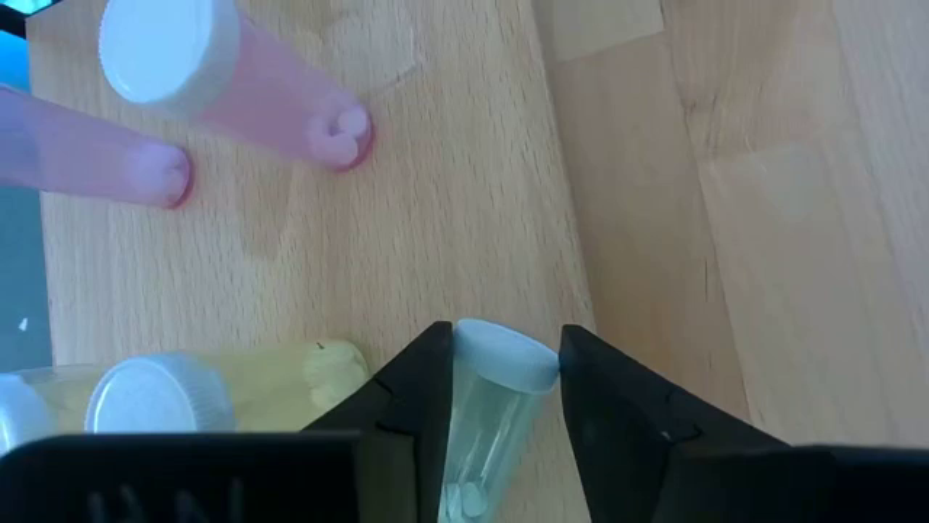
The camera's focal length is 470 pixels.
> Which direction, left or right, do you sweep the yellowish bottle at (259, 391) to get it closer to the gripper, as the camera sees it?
Right
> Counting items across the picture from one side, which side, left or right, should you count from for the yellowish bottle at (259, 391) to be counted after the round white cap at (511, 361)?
Right
